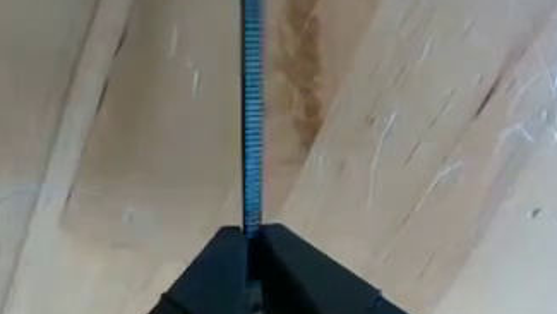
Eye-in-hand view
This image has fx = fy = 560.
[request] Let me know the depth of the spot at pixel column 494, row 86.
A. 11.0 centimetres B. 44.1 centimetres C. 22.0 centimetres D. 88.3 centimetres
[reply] A
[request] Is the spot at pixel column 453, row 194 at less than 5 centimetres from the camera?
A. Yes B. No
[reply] B
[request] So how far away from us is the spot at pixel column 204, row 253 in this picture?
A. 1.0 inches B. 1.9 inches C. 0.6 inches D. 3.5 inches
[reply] D
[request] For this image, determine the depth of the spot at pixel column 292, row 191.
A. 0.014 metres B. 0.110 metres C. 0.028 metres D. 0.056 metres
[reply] B
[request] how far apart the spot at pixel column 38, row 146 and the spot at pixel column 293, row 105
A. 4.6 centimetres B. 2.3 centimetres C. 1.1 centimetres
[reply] A
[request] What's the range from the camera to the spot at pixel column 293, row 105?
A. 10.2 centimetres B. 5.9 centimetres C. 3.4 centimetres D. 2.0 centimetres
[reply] A
